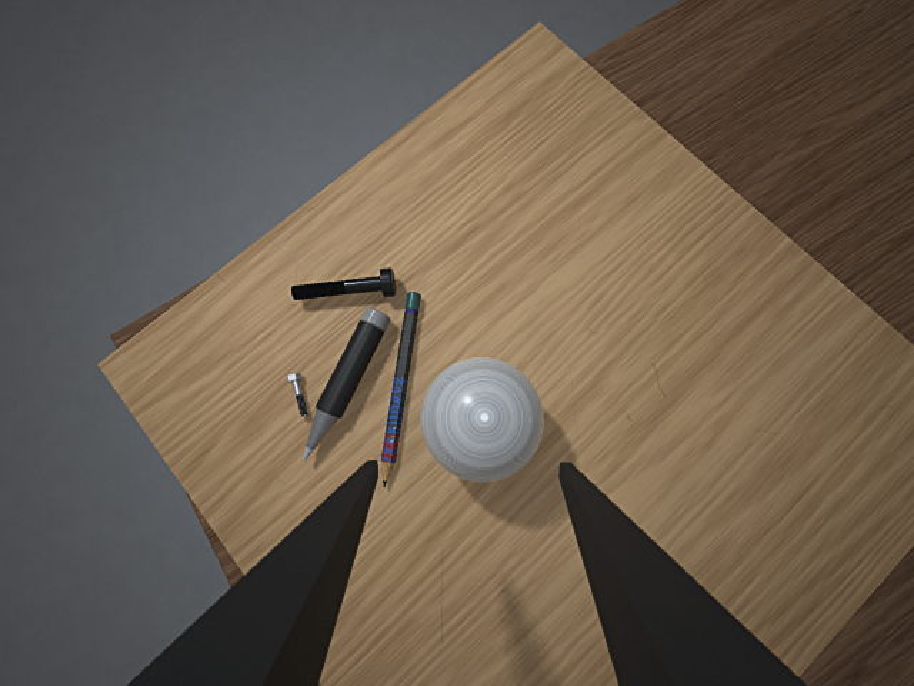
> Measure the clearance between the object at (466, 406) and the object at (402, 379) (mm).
~22 millimeters
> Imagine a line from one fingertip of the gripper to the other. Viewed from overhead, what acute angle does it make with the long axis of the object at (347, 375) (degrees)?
~66°
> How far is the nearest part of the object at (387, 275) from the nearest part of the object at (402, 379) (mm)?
~7 millimeters
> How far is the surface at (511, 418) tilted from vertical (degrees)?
~66°
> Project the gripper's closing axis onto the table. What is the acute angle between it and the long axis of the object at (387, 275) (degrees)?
~6°
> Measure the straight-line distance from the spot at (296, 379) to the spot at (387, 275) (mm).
~88 millimeters
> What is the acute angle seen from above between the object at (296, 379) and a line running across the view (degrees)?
~71°
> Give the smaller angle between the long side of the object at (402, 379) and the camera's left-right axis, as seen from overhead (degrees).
~83°
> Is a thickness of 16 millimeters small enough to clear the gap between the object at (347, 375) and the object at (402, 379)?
Nope
